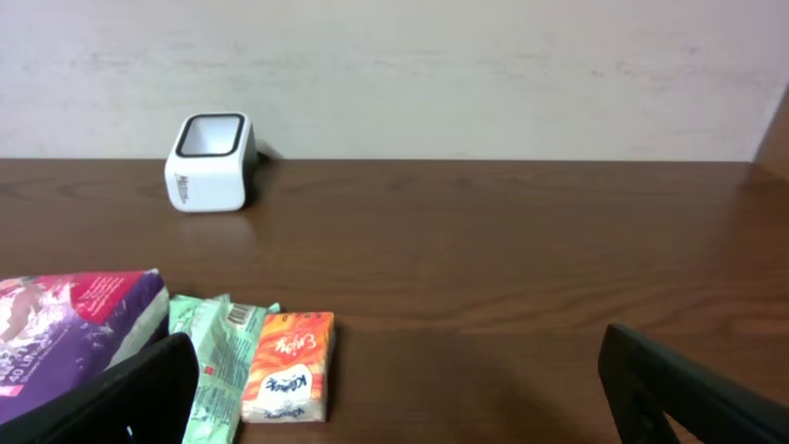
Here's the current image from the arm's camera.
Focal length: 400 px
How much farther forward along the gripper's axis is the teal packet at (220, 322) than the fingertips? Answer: 15.3 cm
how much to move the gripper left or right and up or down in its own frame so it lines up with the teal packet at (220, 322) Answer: left by 12.1 cm, down by 11.1 cm
